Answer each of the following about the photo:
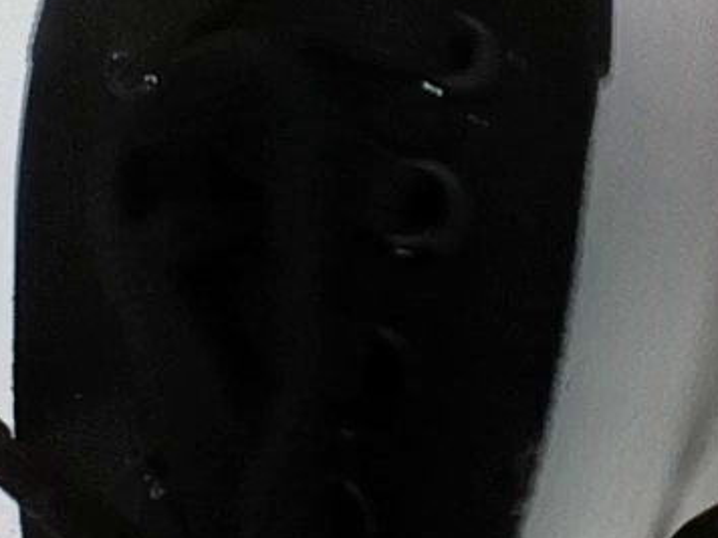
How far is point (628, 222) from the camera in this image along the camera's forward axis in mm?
109

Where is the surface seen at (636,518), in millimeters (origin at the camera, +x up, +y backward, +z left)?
(-45, -112, -49)

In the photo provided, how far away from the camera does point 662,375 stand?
0.110 meters

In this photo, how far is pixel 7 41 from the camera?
12.9cm

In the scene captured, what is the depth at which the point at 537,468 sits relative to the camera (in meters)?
0.114

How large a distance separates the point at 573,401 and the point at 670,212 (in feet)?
0.118

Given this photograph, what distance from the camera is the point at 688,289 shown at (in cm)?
10.8

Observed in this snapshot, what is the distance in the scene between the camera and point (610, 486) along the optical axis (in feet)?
0.368

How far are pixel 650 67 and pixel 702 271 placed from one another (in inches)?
1.40

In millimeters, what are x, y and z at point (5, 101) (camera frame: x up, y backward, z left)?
(35, -129, 74)

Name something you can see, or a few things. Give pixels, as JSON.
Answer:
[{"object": "lace", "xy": [13, 466]}]

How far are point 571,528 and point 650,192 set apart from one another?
0.198ft

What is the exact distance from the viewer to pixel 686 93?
10.6 centimetres

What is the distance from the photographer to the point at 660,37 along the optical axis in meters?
0.106
